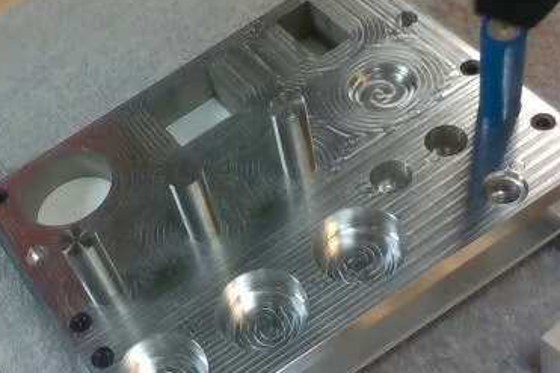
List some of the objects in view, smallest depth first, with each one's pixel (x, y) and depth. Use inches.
- metal peg: [85, 254], 15.5 in
- metal peg: [189, 189], 15.5 in
- metal peg: [289, 118], 15.8 in

